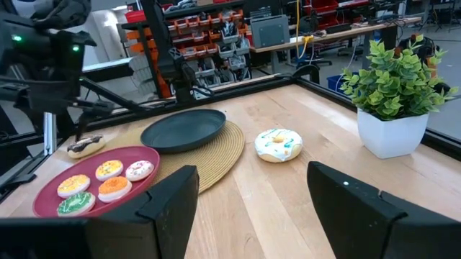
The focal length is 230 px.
In the gripper's forward direction, the gap from the tips to the plant @ (392, 101) measures 204mm.
Seen from the wrist camera, the plant @ (392, 101) is offset from the fingertips by 202mm right.
The distance from the fingertips to the white donut @ (278, 144) is 288mm.
